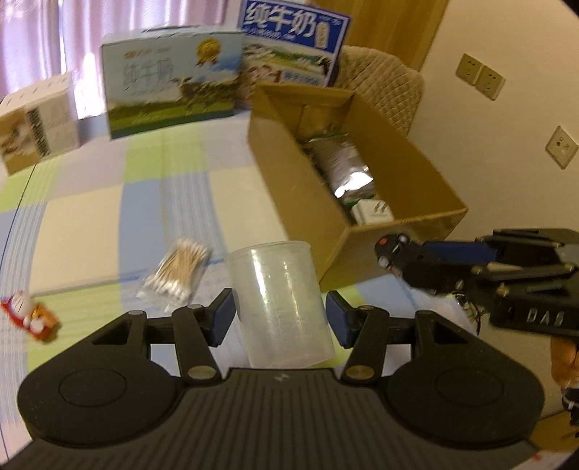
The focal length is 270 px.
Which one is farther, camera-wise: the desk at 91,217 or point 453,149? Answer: point 453,149
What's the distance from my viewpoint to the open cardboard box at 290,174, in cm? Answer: 33.8 cm
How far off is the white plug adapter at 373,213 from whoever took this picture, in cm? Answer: 41.0 cm
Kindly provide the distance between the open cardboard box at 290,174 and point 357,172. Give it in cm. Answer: 15.4 cm
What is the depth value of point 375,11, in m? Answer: 0.535 m
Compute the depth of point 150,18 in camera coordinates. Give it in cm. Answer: 88.9 cm
